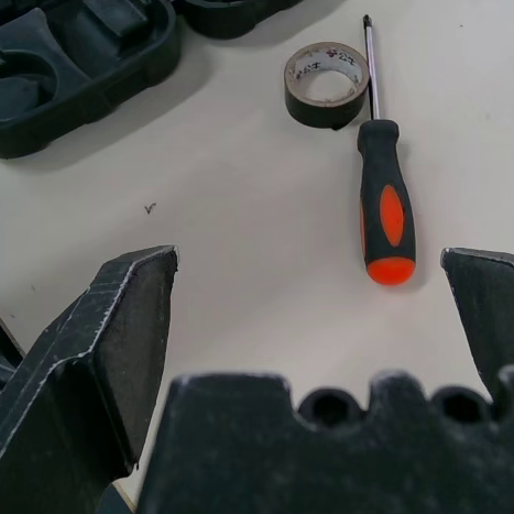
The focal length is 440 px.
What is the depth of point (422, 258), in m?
0.214
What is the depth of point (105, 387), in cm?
6.0
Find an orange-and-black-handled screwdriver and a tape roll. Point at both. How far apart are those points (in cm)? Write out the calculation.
Orange-and-black-handled screwdriver: pixel (387, 214), depth ≈ 21.1 cm
Tape roll: pixel (321, 56), depth ≈ 26.6 cm
Offset in the image plane ≈ 10.4 cm
Depth offset = 26.6 − 21.1 = 5.5 cm
Distance = √(offset in the image plane² + depth offset²) = √(10.4² + 5.5²) = 11.8 cm
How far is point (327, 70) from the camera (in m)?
0.265
